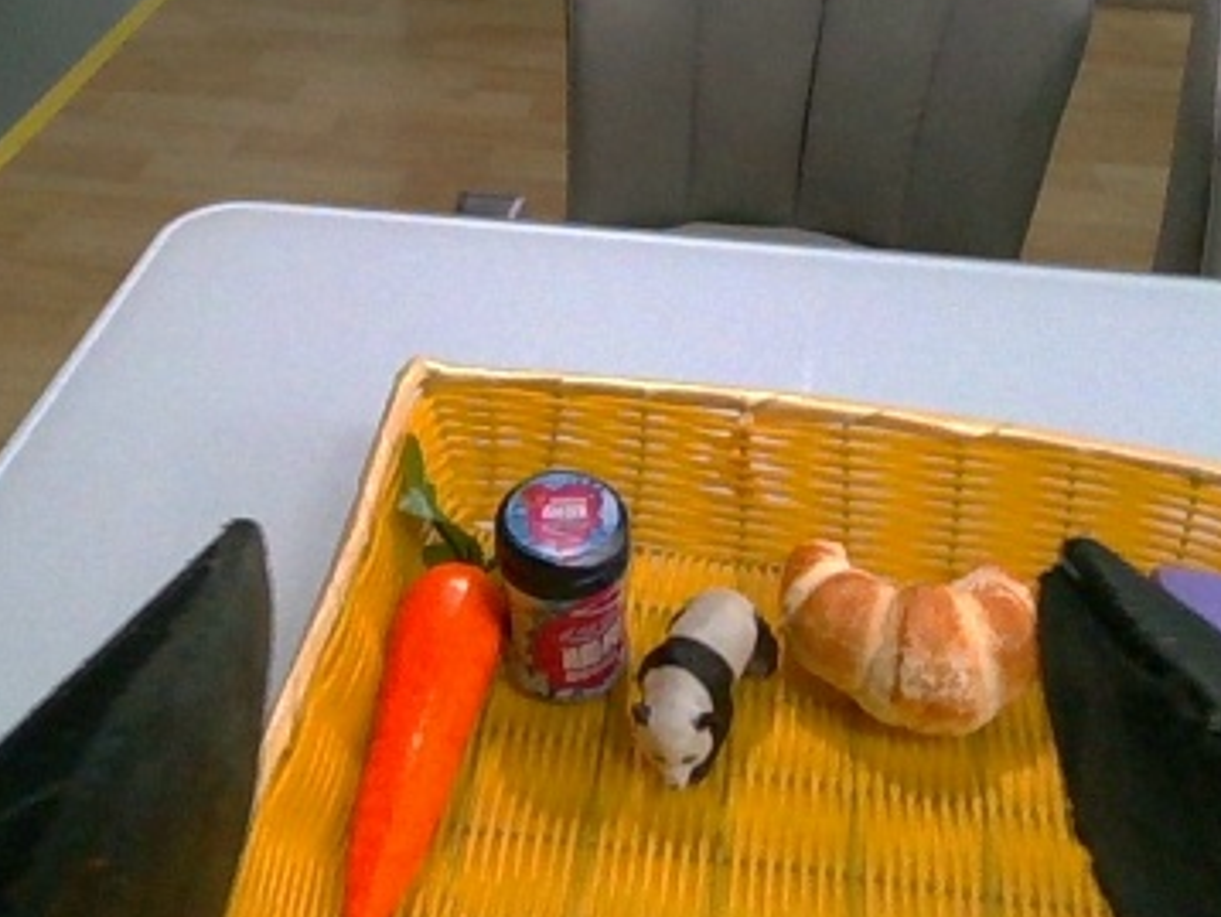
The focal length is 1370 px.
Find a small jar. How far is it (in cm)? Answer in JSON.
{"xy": [564, 519], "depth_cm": 47.1}
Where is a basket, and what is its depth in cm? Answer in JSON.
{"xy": [868, 901], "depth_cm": 43.6}
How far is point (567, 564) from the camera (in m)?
0.457
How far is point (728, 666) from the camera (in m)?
0.474
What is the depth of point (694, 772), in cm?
45.9
